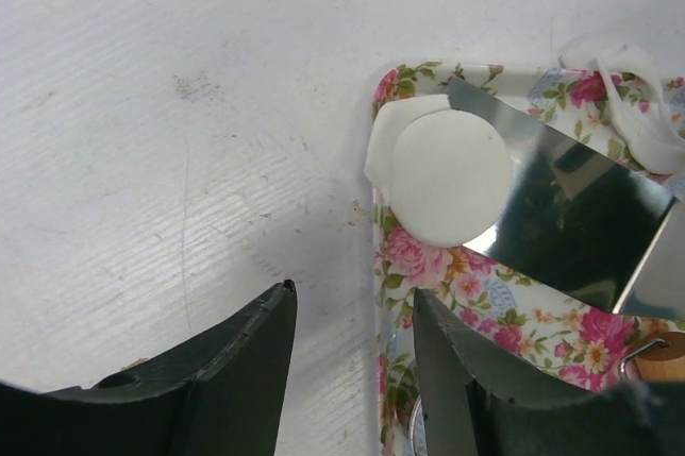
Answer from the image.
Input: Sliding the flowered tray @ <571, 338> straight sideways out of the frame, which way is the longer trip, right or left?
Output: left
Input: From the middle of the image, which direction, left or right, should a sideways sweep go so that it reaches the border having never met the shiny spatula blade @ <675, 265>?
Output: left
